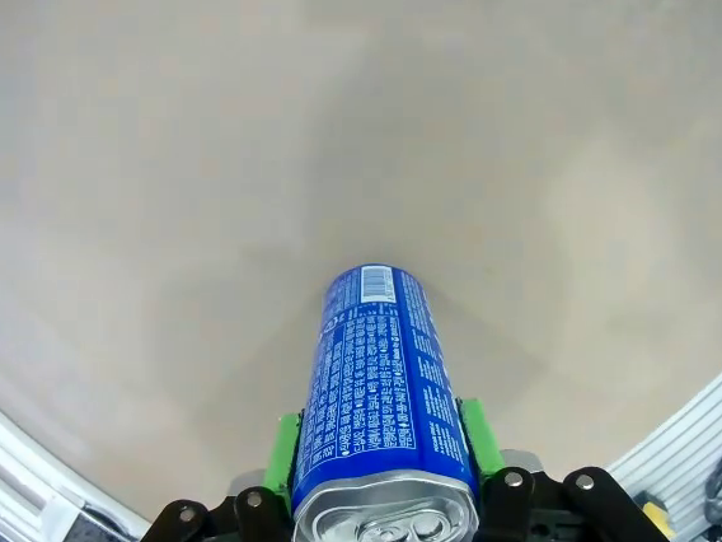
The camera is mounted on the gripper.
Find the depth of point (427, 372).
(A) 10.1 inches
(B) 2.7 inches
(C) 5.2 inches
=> C
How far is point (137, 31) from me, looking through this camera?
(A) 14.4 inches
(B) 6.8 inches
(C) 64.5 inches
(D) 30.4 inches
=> B
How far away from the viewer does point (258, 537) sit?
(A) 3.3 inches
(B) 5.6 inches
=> A
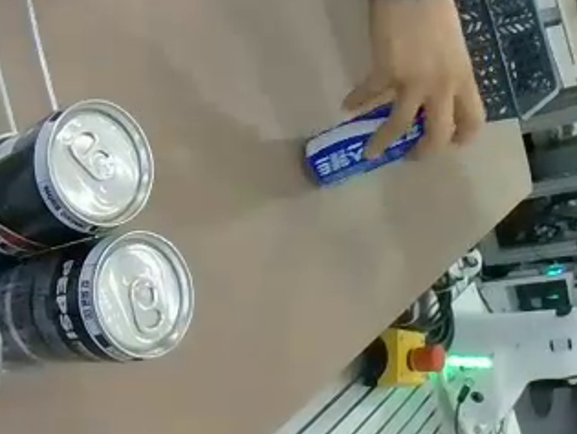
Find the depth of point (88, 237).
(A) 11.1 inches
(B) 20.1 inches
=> A
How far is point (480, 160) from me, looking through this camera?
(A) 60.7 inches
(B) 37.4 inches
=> B
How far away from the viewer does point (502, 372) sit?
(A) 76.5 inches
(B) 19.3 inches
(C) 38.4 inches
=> C
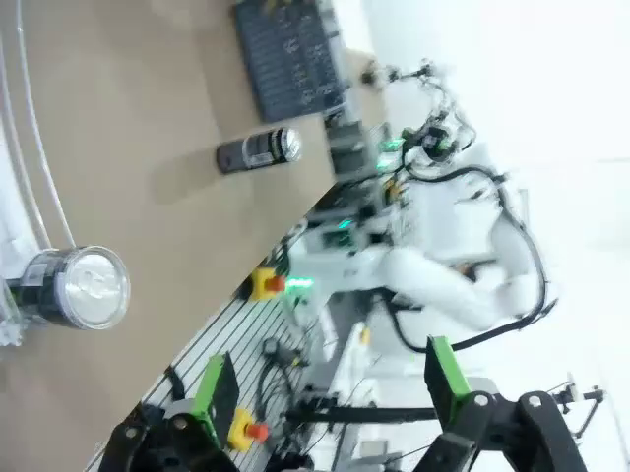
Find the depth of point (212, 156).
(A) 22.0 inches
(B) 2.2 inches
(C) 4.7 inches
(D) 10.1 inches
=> A
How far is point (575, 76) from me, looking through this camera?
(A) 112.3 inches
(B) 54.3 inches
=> A
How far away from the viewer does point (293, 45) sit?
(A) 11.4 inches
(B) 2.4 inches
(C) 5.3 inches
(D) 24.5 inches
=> D
